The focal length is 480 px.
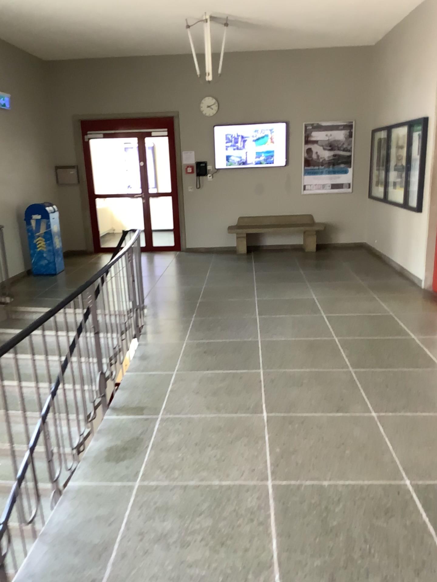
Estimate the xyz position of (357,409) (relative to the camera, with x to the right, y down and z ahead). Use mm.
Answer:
(907, 810, 3129)

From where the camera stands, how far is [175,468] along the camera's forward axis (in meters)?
2.61

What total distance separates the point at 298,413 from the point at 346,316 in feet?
6.72

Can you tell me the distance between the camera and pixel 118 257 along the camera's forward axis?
4.05 meters

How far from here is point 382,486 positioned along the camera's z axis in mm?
2387

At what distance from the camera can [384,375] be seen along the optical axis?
3607 mm

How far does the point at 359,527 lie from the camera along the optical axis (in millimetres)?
2131

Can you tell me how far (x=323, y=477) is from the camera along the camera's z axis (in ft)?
8.10

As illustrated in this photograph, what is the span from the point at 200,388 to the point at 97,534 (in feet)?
4.80

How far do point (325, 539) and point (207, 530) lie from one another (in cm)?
52

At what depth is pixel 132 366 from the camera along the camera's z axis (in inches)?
155

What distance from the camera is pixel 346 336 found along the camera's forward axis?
4.39 metres

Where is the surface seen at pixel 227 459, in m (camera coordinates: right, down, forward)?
(0.06, 0.97, 2.67)

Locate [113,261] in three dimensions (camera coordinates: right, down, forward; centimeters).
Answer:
(-84, -19, 392)

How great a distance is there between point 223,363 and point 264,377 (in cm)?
42

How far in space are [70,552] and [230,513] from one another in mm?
717

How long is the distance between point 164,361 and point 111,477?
1.52m

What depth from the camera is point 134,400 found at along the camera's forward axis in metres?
3.38
